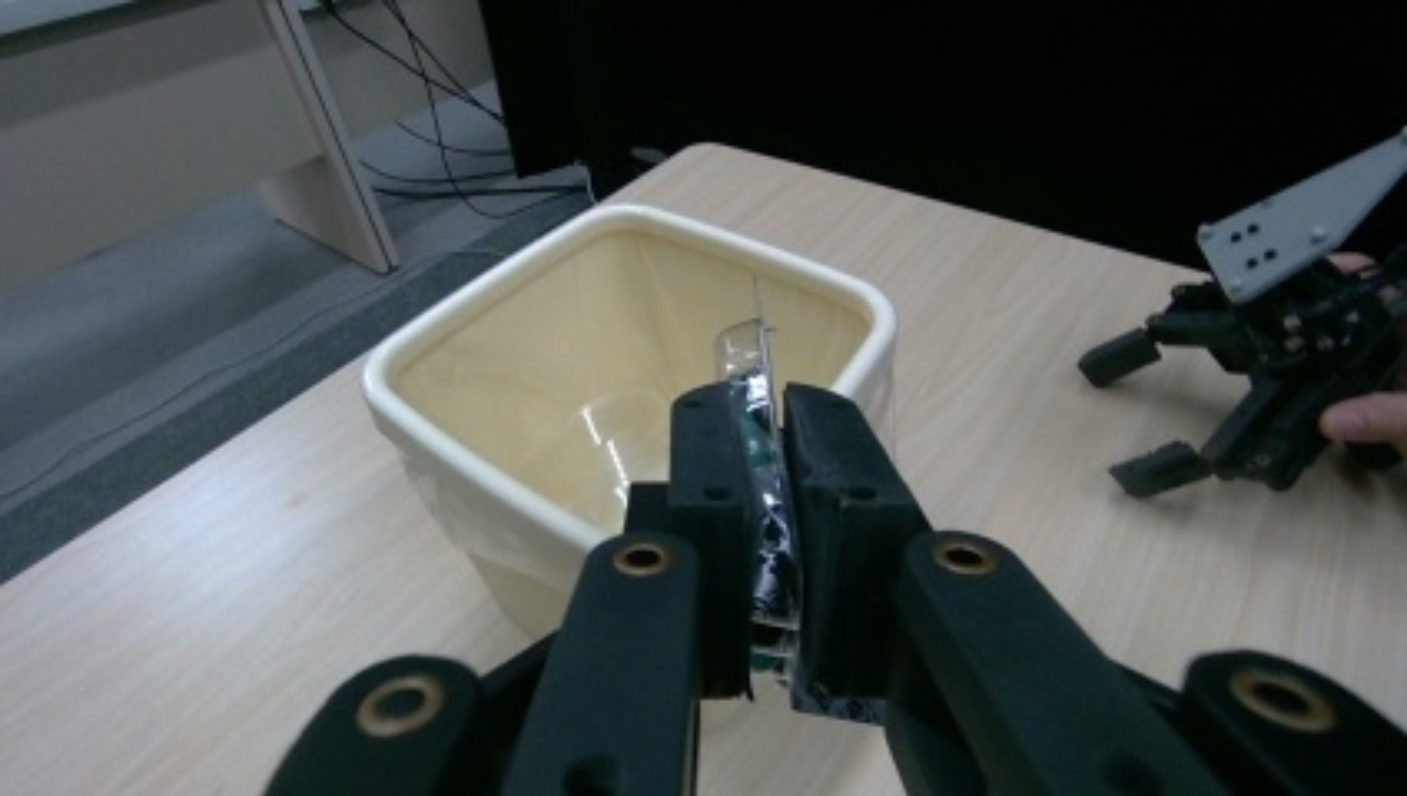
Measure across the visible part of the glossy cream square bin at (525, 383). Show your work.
Actual size ≈ 17.9 cm
Opposite edges: (426, 503), (831, 269)
Size in the image = sqrt((831 - 426)^2 + (503 - 269)^2) = 468 px
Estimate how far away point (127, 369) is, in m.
1.590
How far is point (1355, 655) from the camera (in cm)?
31.7
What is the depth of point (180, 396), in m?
1.519
